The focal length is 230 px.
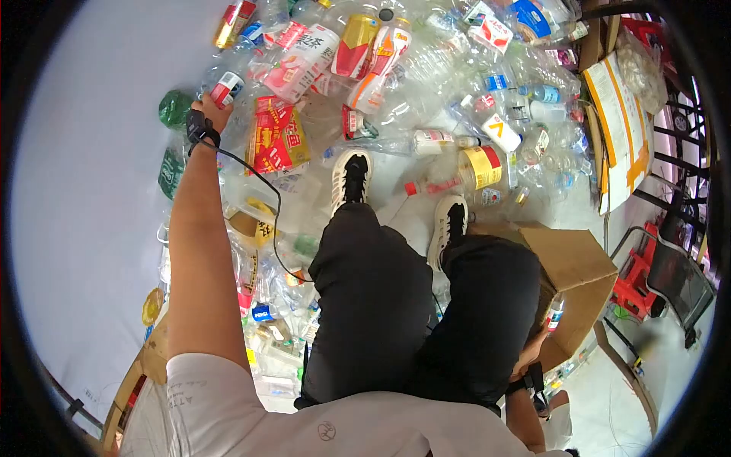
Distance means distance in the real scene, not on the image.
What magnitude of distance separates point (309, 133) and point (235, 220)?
0.292 metres

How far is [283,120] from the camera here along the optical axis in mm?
448

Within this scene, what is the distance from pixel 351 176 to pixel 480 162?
333mm

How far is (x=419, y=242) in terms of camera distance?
717mm

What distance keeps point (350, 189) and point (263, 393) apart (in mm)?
1187

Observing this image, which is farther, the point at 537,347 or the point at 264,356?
the point at 264,356

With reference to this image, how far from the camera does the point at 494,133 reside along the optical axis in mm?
502

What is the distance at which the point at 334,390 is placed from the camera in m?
0.248

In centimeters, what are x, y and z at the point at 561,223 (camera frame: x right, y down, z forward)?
(82.4, 1.3, 75.2)

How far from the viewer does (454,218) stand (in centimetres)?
61.3

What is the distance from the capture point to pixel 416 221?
68.8 centimetres

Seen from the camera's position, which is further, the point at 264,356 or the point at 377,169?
the point at 264,356

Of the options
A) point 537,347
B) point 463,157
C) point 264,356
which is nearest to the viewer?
point 537,347

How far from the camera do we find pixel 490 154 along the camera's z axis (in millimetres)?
545

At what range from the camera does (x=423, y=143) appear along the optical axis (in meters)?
0.541

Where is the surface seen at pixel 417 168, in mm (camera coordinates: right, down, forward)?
(132, -143, 625)

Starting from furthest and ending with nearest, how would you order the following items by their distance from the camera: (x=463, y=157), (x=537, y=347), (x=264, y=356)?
(x=264, y=356) → (x=463, y=157) → (x=537, y=347)

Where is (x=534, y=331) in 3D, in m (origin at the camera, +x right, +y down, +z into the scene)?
(0.323, 0.216, 0.335)

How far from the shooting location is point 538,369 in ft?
1.014

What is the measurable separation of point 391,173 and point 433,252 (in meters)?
0.267

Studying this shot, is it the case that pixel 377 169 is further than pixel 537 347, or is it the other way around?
pixel 377 169

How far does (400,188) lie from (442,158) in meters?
0.149

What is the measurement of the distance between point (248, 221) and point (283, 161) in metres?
0.224
